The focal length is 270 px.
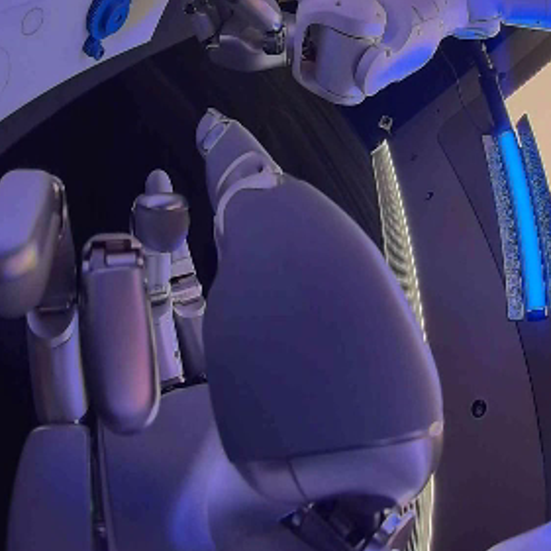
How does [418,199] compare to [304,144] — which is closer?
[304,144]

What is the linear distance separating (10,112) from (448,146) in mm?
2707

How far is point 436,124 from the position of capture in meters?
2.231

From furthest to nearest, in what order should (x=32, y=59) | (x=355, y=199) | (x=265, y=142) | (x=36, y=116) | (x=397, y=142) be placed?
(x=397, y=142) > (x=355, y=199) > (x=265, y=142) > (x=36, y=116) > (x=32, y=59)

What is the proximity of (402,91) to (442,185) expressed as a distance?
1.180 metres

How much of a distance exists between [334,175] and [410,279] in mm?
799

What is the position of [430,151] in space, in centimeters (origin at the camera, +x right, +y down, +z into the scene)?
(147.6, -85.6, 215.5)

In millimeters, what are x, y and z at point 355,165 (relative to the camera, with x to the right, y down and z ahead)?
(749, -775, 2279)

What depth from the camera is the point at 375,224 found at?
2226 millimetres

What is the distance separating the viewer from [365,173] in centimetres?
245.9

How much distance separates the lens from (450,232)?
167.7cm

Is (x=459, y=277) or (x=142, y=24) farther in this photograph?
(x=459, y=277)

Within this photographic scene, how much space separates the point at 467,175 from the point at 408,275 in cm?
80.3

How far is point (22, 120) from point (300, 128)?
1.617 m

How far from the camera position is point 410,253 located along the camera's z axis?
1.868 meters

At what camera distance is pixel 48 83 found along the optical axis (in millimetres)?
182

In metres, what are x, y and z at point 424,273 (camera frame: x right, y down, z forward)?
(1.032, 0.015, 1.706)

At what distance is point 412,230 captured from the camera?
1955mm

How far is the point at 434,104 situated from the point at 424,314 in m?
1.999

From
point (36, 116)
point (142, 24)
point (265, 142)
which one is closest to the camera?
point (36, 116)

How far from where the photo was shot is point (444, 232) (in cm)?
171.8

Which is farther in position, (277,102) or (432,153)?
(432,153)

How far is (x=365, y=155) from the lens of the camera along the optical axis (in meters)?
2.681
